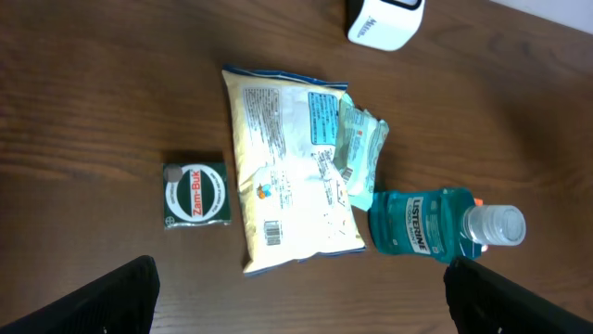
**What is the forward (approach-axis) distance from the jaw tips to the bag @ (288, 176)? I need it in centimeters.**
20.0 centimeters

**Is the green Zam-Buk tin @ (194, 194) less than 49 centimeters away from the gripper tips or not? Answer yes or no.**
yes

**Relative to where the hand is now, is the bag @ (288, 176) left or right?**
left

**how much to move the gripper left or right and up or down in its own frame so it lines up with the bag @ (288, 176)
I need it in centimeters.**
left: 1.0 centimeters, down: 7.1 centimeters

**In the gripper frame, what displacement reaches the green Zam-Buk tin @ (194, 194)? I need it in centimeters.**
left: 10.1 centimeters, down: 7.9 centimeters, forward: 17.8 centimeters

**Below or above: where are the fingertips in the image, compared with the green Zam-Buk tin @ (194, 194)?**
below

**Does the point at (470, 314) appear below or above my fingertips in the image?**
below

